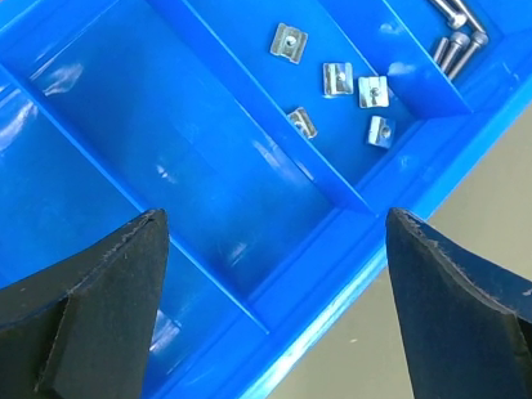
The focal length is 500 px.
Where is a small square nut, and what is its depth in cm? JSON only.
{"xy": [289, 40], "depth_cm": 30.7}
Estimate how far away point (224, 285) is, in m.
0.251
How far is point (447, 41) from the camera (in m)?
0.335
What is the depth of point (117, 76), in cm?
28.5
